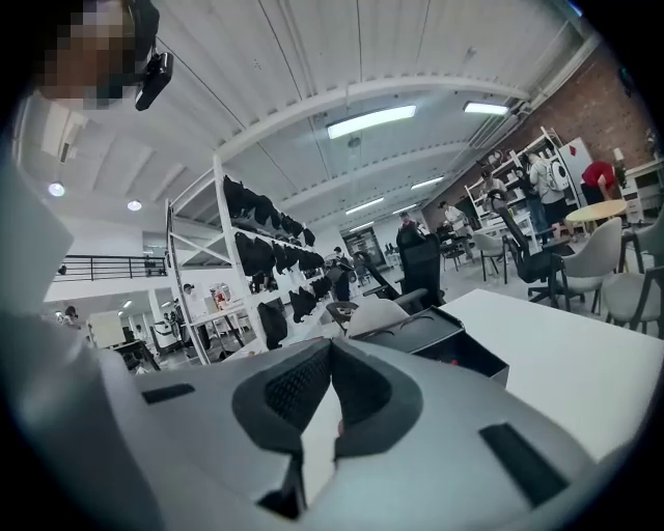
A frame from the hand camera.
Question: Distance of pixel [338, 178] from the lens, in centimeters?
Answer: Roughly 311.1 centimeters from the viewpoint.

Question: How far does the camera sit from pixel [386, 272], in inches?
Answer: Close to 175.2 inches.

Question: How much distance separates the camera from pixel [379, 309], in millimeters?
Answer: The depth is 797 millimeters.

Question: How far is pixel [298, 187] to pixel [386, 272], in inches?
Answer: They're about 129.0 inches apart.

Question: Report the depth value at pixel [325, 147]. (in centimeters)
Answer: I'd say 214.9 centimeters.

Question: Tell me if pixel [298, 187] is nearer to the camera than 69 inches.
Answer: No

